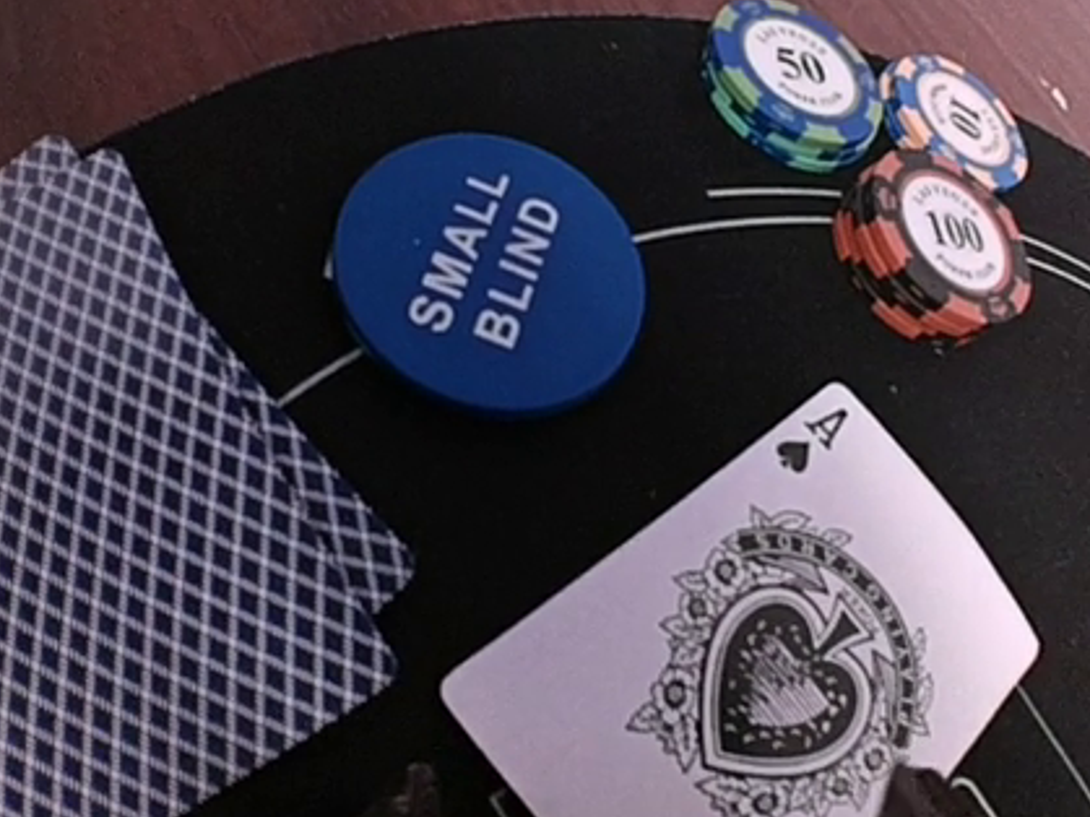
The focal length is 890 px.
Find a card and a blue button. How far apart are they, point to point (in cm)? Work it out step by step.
Card: pixel (701, 716), depth: about 11.3 cm
Blue button: pixel (487, 269), depth: about 12.9 cm
Offset in the image plane: about 6.9 cm
Depth offset = 12.9 - 11.3 = 1.6 cm
Total distance = sqrt(offset in the image plane^2 + depth offset^2) = sqrt(6.9^2 + 1.6^2) = 7.1 cm
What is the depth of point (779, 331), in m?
0.151
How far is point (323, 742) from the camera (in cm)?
9.4
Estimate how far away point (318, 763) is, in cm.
9.2
